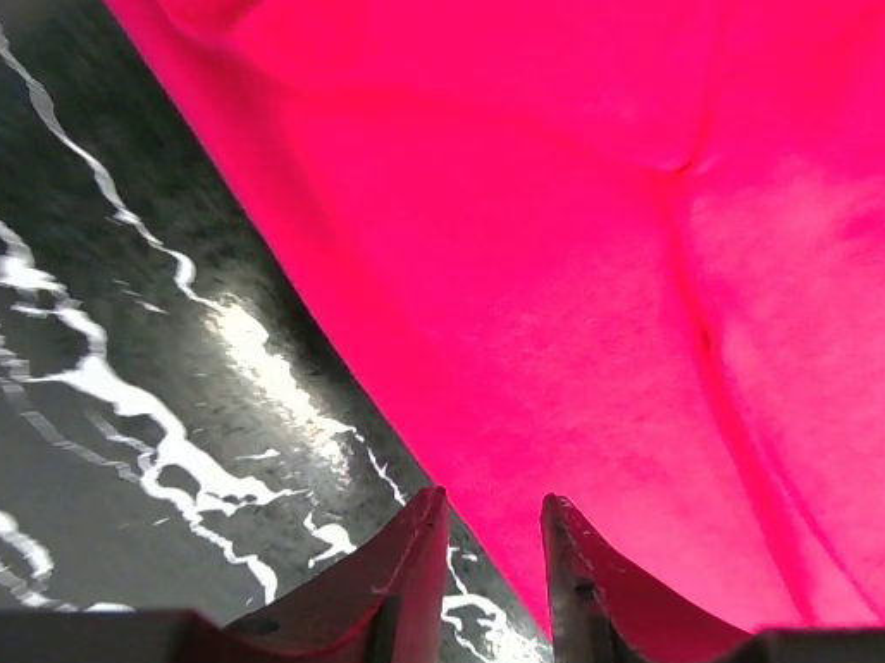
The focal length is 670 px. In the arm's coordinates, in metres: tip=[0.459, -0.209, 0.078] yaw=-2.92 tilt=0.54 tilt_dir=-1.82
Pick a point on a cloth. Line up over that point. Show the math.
Cloth: at (682, 267)
Where the gripper would land: (448, 415)
Error right in the picture ≈ 0.068 m
Error up in the picture ≈ 0.042 m
Picture right, in the arm's axes = (cos(yaw), sin(yaw)) = (cos(-2.92), sin(-2.92)) = (-0.976, -0.220)
Picture up, in the arm's axes = (-sin(yaw), cos(yaw)) = (0.220, -0.976)
Move = error right × picture right + error up × picture up = 0.068 × (-0.976, -0.220) + 0.042 × (0.220, -0.976) = (-0.057, -0.056) m
Target = tip + move = (0.459, -0.209) + (-0.057, -0.056) = (0.402, -0.265) m
Length of the move = √((-0.057)² + (-0.056)²) = 0.080 m
Lined up before moving (within 0.02 m)? 0.080 ≥ 0.02, so no
